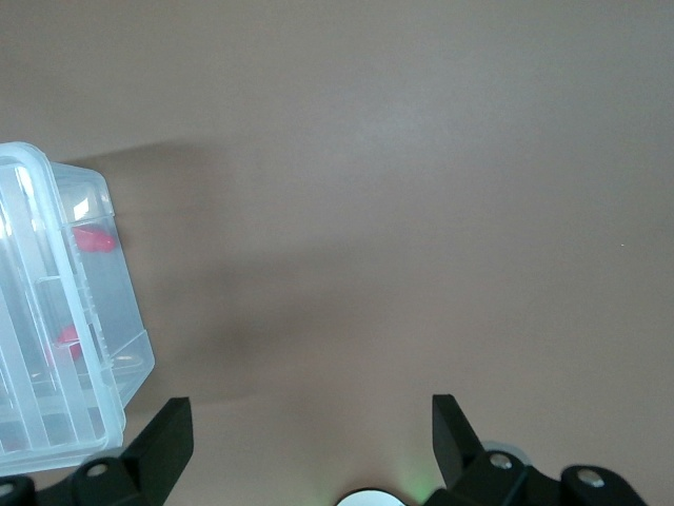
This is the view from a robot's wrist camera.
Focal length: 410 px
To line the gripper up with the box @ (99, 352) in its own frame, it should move 27.0 cm left and 9.2 cm down.
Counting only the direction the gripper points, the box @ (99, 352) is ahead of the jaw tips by 30.8 cm.
